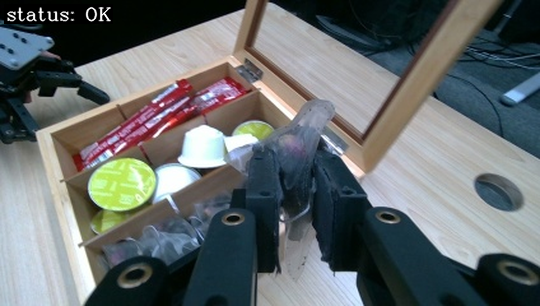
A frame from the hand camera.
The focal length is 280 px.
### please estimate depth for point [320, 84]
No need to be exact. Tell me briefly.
About 28 centimetres from the camera.

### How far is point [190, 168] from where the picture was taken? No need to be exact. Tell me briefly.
Somewhere near 27 centimetres.

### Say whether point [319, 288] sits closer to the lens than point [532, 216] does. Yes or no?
Yes

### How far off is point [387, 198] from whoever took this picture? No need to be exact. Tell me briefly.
31 centimetres or so.

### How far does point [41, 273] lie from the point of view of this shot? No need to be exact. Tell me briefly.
Estimated at 26 centimetres.

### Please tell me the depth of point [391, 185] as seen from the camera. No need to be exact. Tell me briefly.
Its depth is about 32 centimetres.

